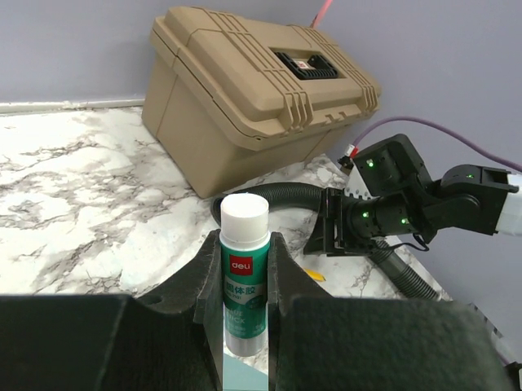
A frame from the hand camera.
[INFO] the glue stick distance from viewpoint (metres): 0.11
[INFO] the small white cap at 243,209 camera depth (metres): 0.11
